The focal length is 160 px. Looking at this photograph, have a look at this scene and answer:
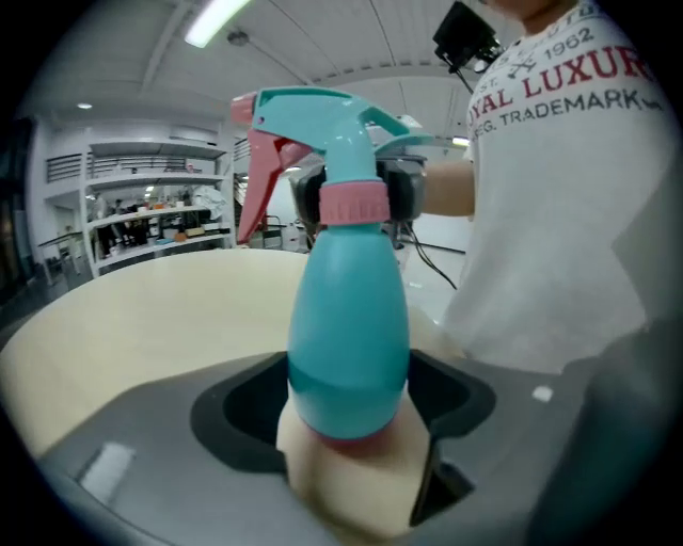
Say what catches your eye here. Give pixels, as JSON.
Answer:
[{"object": "spray bottle", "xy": [348, 310]}]

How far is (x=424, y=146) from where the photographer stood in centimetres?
313.6

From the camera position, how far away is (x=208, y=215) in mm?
1883

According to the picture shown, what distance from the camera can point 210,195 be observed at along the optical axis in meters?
1.73
